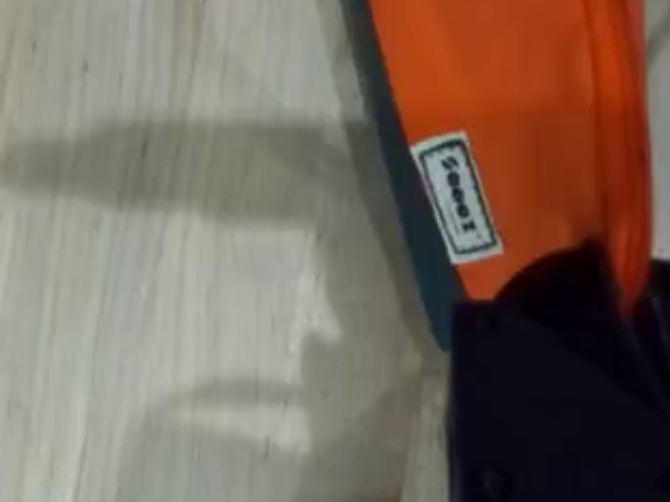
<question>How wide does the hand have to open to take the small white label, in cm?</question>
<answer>roughly 1.5 centimeters</answer>
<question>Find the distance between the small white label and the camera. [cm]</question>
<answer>roughly 22.0 centimeters</answer>
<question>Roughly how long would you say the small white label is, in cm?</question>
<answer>roughly 3.6 centimeters</answer>
